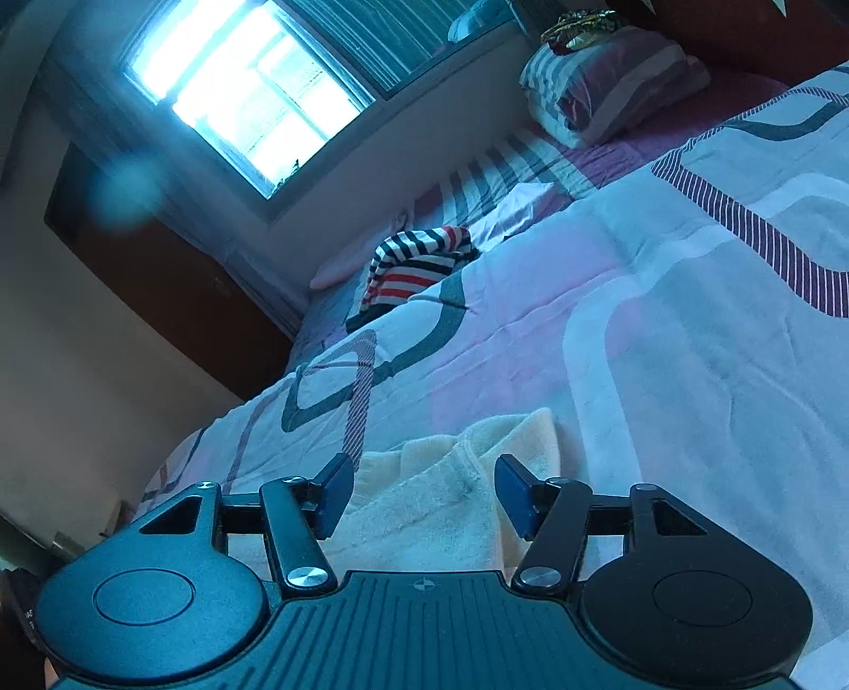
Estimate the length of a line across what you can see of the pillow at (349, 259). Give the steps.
Actual size: about 53.7 cm
Opposite edges: (312, 289), (407, 215)
Size in the image = sqrt((407 - 312)^2 + (289 - 215)^2) = 120 px
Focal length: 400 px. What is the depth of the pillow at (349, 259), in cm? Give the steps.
Distance = focal length * actual size / size in the image = 400 * 53.7 / 120 = 179.0 cm
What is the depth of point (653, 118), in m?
0.824
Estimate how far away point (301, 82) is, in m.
1.536
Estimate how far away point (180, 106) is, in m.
1.496
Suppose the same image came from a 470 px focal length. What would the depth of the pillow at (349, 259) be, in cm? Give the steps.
Distance = focal length * actual size / size in the image = 470 * 53.7 / 120 = 210.3 cm
